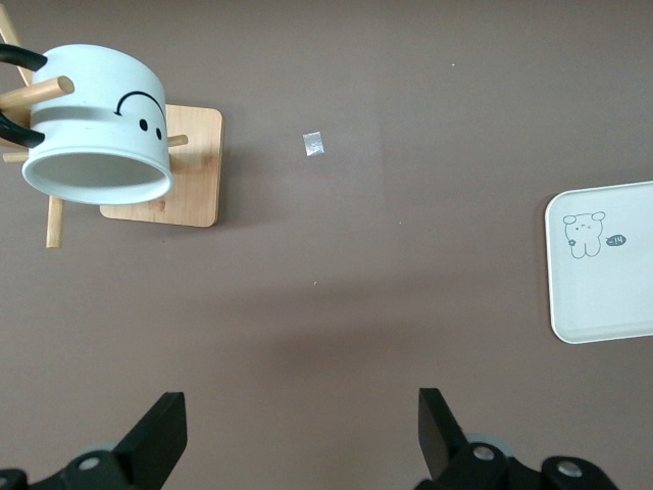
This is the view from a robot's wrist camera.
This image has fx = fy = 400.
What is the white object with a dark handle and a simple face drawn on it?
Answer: It is a mug.
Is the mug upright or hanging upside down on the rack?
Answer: The mug is hanging on a wooden peg of the rack, with its open rim facing the bottom of the photo.
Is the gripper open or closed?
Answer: It is open.
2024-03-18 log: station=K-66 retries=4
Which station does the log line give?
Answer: The log line gives station K-66.
How far in front of the end effector tip, along its axis, is the small pale scrap located at (314, 145)?
Answer: 0.395 metres
